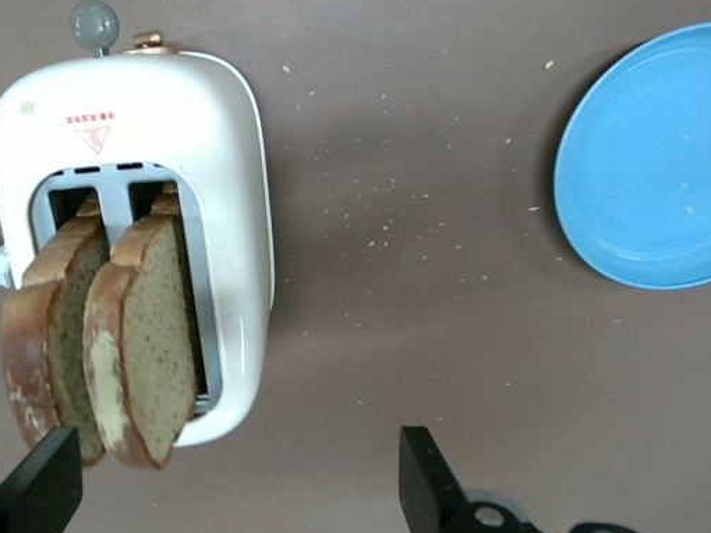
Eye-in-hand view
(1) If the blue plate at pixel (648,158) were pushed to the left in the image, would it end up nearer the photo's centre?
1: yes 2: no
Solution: 1
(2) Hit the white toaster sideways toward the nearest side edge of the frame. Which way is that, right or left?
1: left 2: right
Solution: 1
